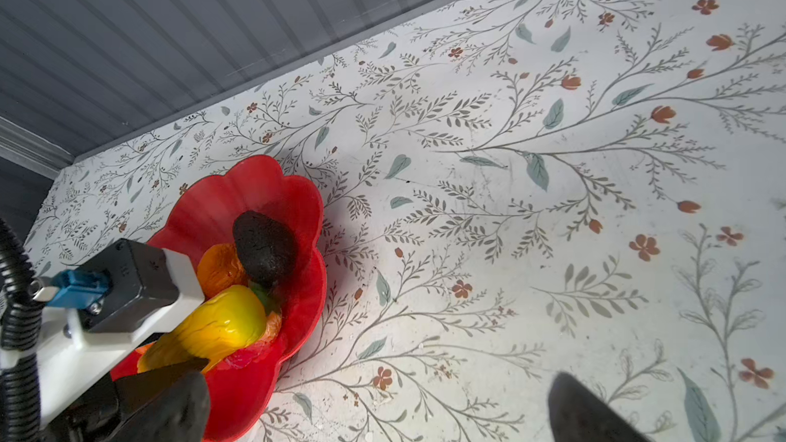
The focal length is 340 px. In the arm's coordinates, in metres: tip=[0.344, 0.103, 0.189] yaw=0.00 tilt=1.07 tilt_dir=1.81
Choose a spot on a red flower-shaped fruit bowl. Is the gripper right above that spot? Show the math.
Red flower-shaped fruit bowl: at (252, 186)
Spot straight below the gripper: (480, 410)
Offset right in the image: about -0.207 m
Offset up in the image: about 0.202 m
Image right, in the arm's axes = (cos(yaw), sin(yaw)) = (cos(0.00), sin(0.00)) = (1.000, 0.000)
Image up, in the arm's axes = (-sin(yaw), cos(yaw)) = (0.000, 1.000)
Move = offset right * image right + offset up * image up = -0.207 * (1.000, 0.000) + 0.202 * (0.000, 1.000) = (-0.207, 0.202) m
Target = tip + move = (0.344, 0.103) + (-0.207, 0.202) = (0.137, 0.305) m
Length of the move = sqrt((-0.207)^2 + 0.202^2) = 0.289 m
Lined up (within 0.02 m)? 0.289 >= 0.02, so no
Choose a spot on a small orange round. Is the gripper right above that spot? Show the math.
Small orange round: at (222, 273)
Spot straight below the gripper: (480, 410)
Offset right in the image: about -0.219 m
Offset up in the image: about 0.110 m
Image right, in the arm's axes = (cos(yaw), sin(yaw)) = (cos(0.00), sin(0.00)) = (1.000, 0.000)
Image up, in the arm's axes = (-sin(yaw), cos(yaw)) = (0.000, 1.000)
Move = offset right * image right + offset up * image up = -0.219 * (1.000, 0.000) + 0.110 * (0.000, 1.000) = (-0.219, 0.110) m
Target = tip + move = (0.344, 0.103) + (-0.219, 0.110) = (0.125, 0.213) m
Length of the move = sqrt((-0.219)^2 + 0.110^2) = 0.245 m
Lined up (within 0.02 m)? 0.245 >= 0.02, so no
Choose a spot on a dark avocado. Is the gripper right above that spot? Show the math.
Dark avocado: at (263, 237)
Spot straight below the gripper: (480, 410)
Offset right in the image: about -0.170 m
Offset up in the image: about 0.133 m
Image right, in the arm's axes = (cos(yaw), sin(yaw)) = (cos(0.00), sin(0.00)) = (1.000, 0.000)
Image up, in the arm's axes = (-sin(yaw), cos(yaw)) = (0.000, 1.000)
Move = offset right * image right + offset up * image up = -0.170 * (1.000, 0.000) + 0.133 * (0.000, 1.000) = (-0.170, 0.133) m
Target = tip + move = (0.344, 0.103) + (-0.170, 0.133) = (0.174, 0.236) m
Length of the move = sqrt((-0.170)^2 + 0.133^2) = 0.216 m
Lined up (within 0.02 m)? 0.216 >= 0.02, so no
